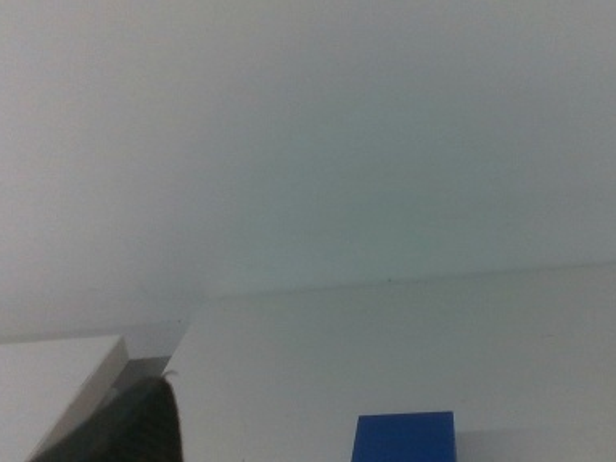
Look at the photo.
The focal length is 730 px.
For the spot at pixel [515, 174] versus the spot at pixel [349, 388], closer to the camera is the spot at pixel [349, 388].
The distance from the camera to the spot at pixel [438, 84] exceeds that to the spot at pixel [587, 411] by 141 millimetres.
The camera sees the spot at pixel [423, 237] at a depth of 627 millimetres.
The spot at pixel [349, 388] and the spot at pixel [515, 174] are 232 millimetres apart.
